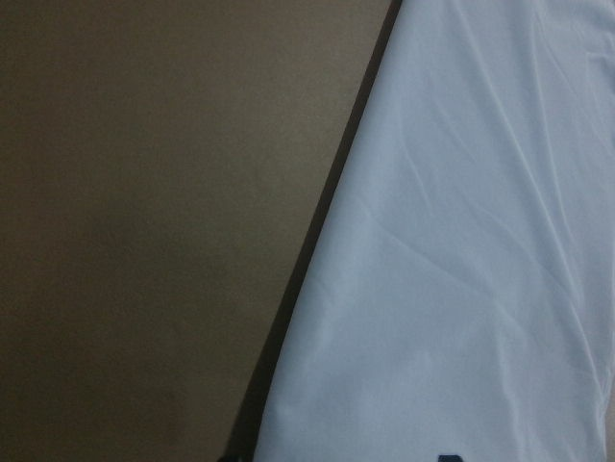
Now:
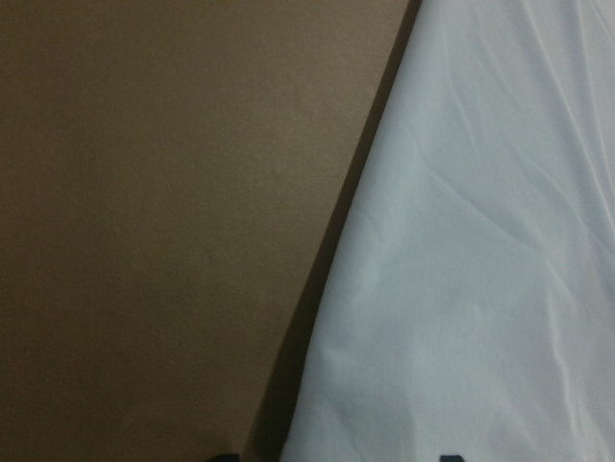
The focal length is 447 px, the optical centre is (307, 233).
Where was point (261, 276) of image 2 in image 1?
[219, 348]
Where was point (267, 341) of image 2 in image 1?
[224, 405]
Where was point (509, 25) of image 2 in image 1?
[464, 83]
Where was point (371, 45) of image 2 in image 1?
[326, 121]
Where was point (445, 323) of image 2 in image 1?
[395, 372]
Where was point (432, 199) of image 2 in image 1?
[384, 258]
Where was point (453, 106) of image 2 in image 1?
[406, 168]
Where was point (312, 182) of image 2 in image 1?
[268, 256]
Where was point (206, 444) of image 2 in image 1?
out of view
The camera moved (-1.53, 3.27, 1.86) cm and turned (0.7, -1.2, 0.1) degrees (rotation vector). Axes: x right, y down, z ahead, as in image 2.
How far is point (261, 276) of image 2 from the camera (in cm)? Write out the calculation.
Same point in image 1: (219, 348)
Lens distortion: small
Without the rotation = (219, 348) rotated by (-0.7, 1.2, -0.1) degrees = (229, 354)
Disparity in y = 354 - 276 = 78 px
Pixels from centre = 354 - 233 = 121 px
Depth = (focal length · move down - pixels from centre · move ahead) / disparity = (447 · 3.27 - 121 · 1.86) / 78 = (1461.69 - 225.06) / 78 = 1236.63 / 78 = 15.9 cm
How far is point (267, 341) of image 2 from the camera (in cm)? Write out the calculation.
Same point in image 1: (224, 405)
Lens distortion: small
Without the rotation = (224, 405) rotated by (-0.7, 1.2, -0.1) degrees = (234, 411)
Disparity in y = 411 - 341 = 70 px
Pixels from centre = 411 - 233 = 178 px
Depth = (focal length · move down - pixels from centre · move ahead) / disparity = (447 · 3.27 - 178 · 1.86) / 70 = (1461.69 - 331.08) / 70 = 1130.61 / 70 = 16.2 cm
